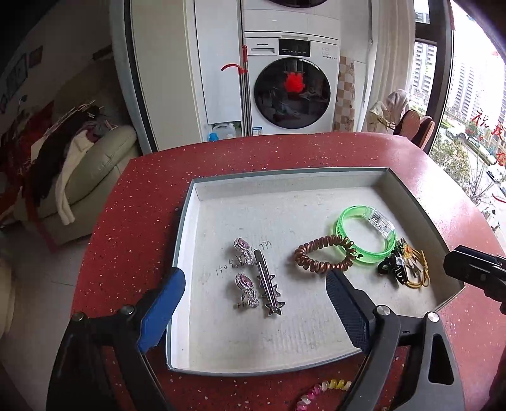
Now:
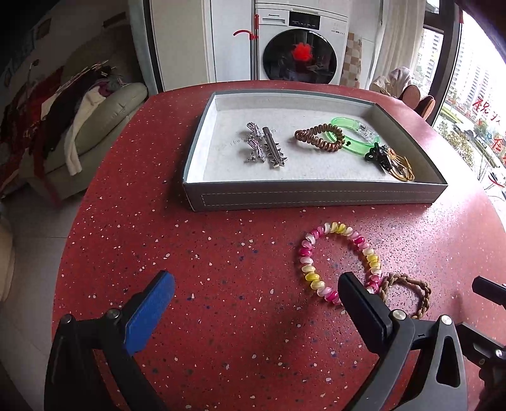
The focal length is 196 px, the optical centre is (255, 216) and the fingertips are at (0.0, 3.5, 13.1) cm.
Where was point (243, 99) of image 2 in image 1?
[230, 185]
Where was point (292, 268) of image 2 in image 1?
out of view
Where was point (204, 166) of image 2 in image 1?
[187, 315]
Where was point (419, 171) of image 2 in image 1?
[435, 267]
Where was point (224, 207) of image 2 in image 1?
[214, 374]
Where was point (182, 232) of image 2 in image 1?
[175, 388]
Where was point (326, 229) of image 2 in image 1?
[323, 387]
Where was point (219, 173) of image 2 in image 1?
[206, 327]
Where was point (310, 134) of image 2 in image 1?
[315, 255]
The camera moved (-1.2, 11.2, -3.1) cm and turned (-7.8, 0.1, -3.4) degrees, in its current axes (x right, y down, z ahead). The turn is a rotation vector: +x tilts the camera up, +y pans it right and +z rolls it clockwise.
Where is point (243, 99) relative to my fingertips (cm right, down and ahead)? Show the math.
Same point in image 1: (230, 185)
Lens distortion: too large to triangulate
Depth ≈ 26.7 cm
Right of the camera ≈ -1.7 cm
Down from the camera ≈ -18.4 cm
Offset = (right, down, depth) − fingertips = (-1.7, -18.4, 26.7) − (0.0, 3.5, 13.1) = (-1.7, -21.9, 13.6) cm
If I closed now, would that point be between the fingertips? no
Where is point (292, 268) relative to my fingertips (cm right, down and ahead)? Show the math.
Same point in image 1: out of view, so can't triangulate
Depth ≈ 13.7 cm
Right of the camera ≈ 2.7 cm
Down from the camera ≈ 3.8 cm
Offset = (right, down, depth) − fingertips = (2.7, 3.8, 13.7) − (0.0, 3.5, 13.1) = (2.7, 0.3, 0.6) cm
If I closed now, would that point be between the fingertips? maybe
